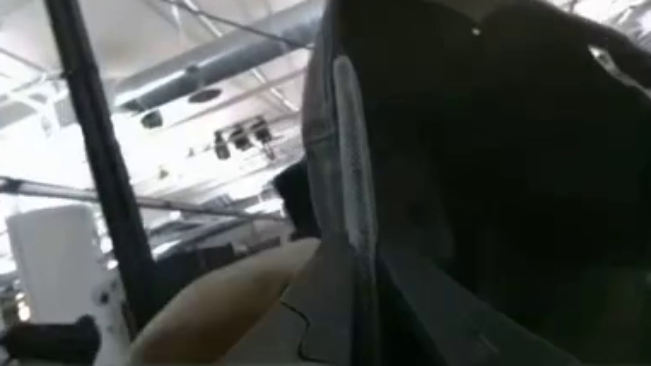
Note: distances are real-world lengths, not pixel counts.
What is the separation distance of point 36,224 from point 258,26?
6.794 feet

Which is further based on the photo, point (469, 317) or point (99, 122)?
point (99, 122)

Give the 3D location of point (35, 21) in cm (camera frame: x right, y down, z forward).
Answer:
(-167.0, -92.6, 306.6)

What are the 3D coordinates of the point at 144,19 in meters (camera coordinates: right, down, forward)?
(-1.122, -1.008, 3.332)

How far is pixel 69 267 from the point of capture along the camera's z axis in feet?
12.573

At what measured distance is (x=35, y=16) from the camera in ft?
9.919

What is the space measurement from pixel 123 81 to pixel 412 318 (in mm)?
3898

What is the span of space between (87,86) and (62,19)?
9.6cm

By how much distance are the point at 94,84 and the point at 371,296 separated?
0.697 metres

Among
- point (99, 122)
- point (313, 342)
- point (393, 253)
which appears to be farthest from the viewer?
point (99, 122)

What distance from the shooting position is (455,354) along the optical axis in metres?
0.062

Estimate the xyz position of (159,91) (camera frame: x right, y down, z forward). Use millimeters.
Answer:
(-1095, -603, 3584)

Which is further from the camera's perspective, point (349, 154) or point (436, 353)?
point (349, 154)

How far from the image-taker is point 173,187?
15.593 ft

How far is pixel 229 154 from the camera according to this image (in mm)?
4915

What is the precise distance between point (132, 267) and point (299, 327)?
0.651 meters

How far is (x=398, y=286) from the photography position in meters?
0.081

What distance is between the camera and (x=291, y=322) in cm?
6.9

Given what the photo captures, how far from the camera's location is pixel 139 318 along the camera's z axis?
66.3 cm

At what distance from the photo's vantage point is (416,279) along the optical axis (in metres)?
0.084

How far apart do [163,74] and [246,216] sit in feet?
5.731

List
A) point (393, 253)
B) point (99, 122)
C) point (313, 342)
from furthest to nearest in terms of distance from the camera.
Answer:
point (99, 122), point (393, 253), point (313, 342)

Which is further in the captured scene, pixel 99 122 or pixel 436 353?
pixel 99 122
